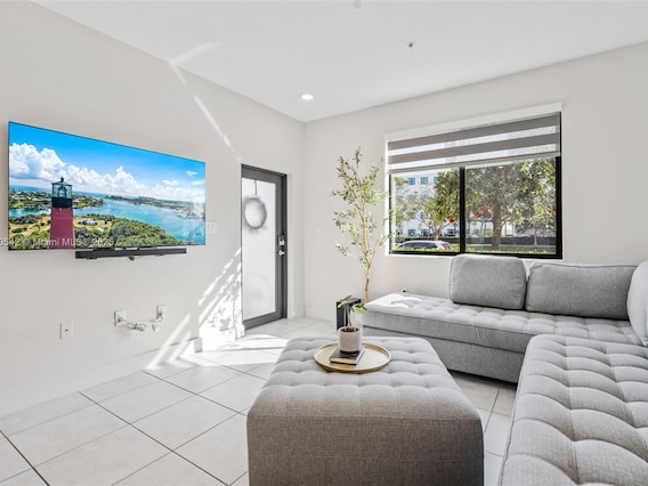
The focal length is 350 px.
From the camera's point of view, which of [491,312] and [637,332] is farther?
[491,312]

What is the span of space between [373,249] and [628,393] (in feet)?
9.50

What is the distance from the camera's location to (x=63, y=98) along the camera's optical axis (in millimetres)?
2565

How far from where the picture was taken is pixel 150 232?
2.99m

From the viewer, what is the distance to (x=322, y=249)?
4674 millimetres

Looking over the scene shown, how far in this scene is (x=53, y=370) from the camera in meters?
2.51

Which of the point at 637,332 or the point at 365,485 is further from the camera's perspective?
the point at 637,332

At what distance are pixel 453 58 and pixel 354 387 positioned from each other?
2.90m

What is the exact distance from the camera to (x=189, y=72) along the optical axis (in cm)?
338

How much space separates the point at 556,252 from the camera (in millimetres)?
3269

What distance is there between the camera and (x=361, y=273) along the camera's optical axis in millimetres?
4360

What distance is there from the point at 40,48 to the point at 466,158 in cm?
367

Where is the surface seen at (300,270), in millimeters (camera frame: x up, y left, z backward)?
(-381, 315, -4788)

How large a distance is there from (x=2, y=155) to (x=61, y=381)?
1.58 metres

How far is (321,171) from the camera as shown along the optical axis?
467 cm

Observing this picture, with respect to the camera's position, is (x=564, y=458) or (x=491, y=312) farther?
(x=491, y=312)

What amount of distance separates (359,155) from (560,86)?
2113 mm

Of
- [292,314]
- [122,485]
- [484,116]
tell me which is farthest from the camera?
[292,314]

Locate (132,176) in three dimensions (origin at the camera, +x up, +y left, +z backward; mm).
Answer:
(542, 1546, -2875)

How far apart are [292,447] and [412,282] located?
2.82 metres

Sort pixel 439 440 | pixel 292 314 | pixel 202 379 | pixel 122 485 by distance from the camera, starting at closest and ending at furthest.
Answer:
pixel 439 440 → pixel 122 485 → pixel 202 379 → pixel 292 314

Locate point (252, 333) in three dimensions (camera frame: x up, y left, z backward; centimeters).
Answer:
(-106, 83, -409)

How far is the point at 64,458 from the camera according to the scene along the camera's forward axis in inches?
73.0
